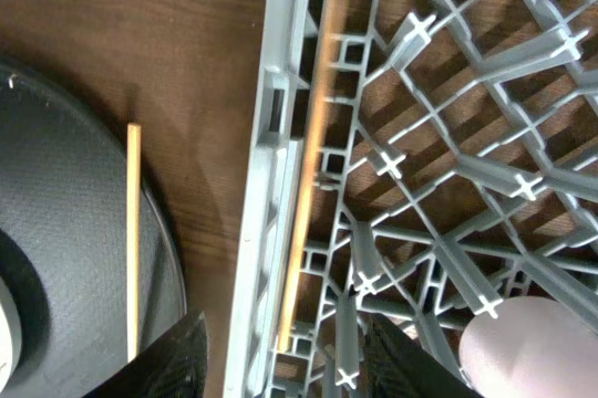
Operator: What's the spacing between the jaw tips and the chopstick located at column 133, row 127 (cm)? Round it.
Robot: Roughly 19 centimeters.
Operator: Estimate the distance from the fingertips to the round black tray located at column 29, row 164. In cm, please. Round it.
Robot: Roughly 28 centimeters.
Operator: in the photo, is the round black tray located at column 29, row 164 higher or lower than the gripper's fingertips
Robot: Higher.
